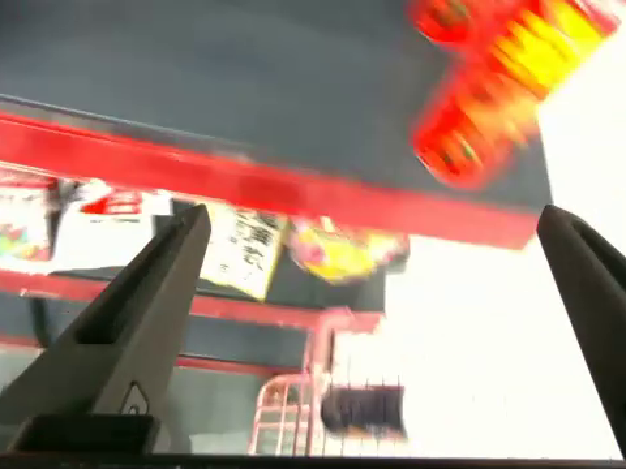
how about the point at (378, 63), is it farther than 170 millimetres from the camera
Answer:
yes
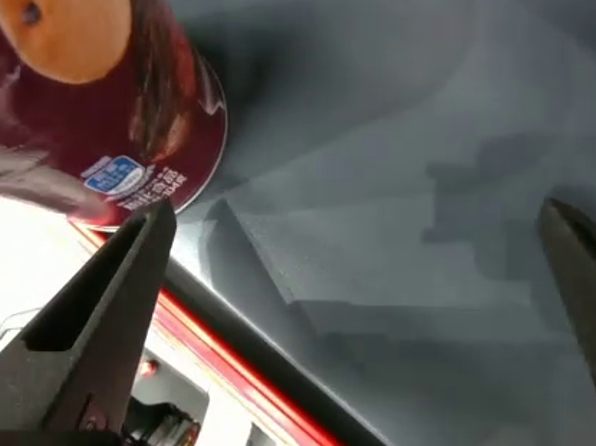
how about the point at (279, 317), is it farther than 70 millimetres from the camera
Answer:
yes
